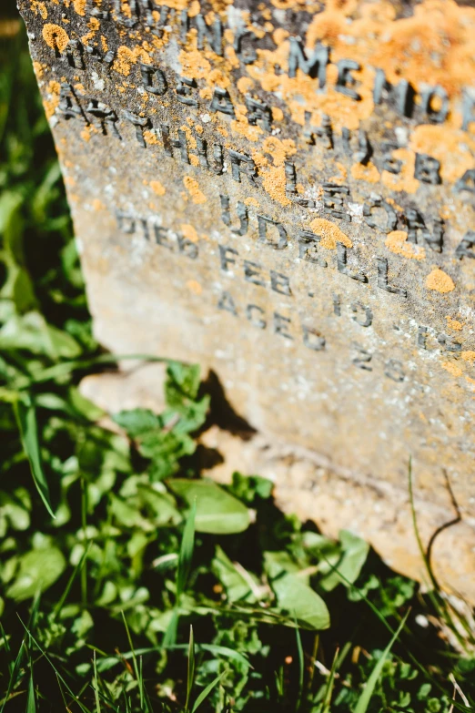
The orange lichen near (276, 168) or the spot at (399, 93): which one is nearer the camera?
the spot at (399, 93)
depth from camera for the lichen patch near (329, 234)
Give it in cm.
56.7 cm
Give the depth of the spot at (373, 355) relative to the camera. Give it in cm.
62.4 cm
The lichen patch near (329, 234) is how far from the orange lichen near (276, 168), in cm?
6.3 cm
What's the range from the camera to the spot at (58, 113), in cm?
62.6 cm
